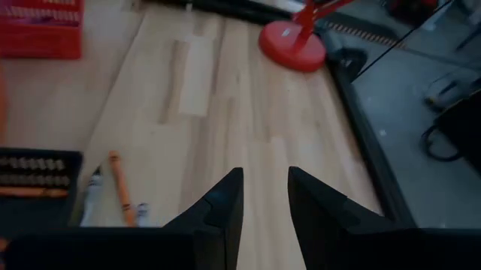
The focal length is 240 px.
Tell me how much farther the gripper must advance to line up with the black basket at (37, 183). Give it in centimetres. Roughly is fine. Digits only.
10
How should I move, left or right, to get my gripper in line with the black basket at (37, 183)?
left
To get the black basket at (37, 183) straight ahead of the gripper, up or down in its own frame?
down
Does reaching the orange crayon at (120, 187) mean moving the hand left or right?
left
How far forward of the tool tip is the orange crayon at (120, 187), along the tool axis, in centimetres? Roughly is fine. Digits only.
13
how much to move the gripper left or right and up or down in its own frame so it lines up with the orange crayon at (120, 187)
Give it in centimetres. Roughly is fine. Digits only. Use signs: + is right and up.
[-14, -9]
